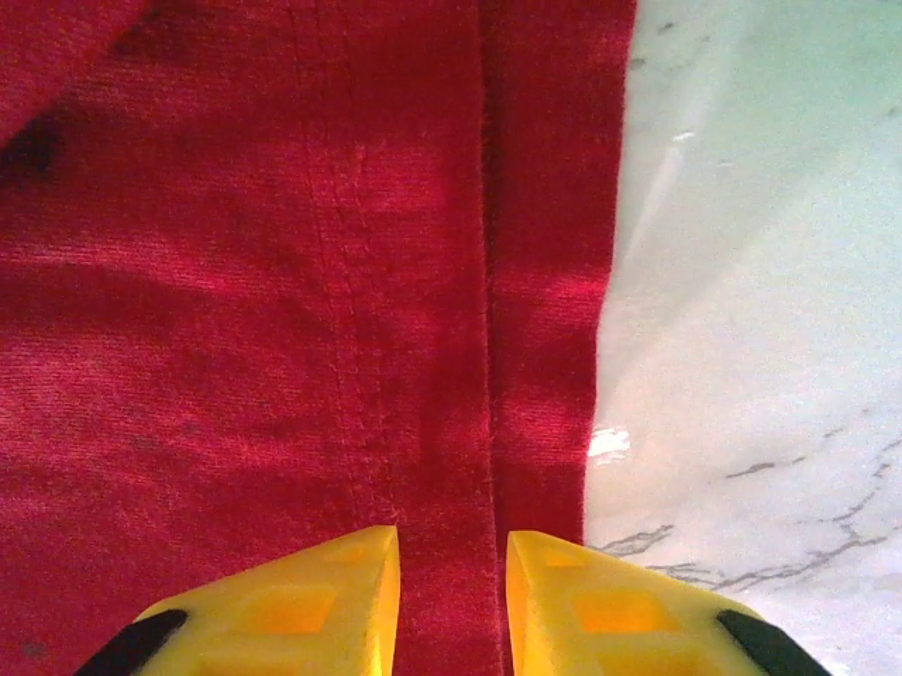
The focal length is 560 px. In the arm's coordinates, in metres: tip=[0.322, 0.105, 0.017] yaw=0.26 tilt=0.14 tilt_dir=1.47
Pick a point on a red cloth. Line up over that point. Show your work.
Red cloth: at (279, 344)
Spot straight below the gripper: (453, 537)
Offset right in the image: about -0.026 m
Offset up in the image: about 0.037 m
Image right, in the arm's axes = (cos(yaw), sin(yaw)) = (cos(0.26), sin(0.26)) = (0.966, 0.257)
Image up, in the arm's axes = (-sin(yaw), cos(yaw)) = (-0.257, 0.966)
Move = offset right * image right + offset up * image up = -0.026 * (0.966, 0.257) + 0.037 * (-0.257, 0.966) = (-0.035, 0.029) m
New position = tip + move = (0.322, 0.105) + (-0.035, 0.029) = (0.287, 0.134) m
Distance to move = sqrt((-0.035)^2 + 0.029^2) = 0.045 m
Lined up before the move (within 0.02 m)? 0.045 >= 0.02, so no
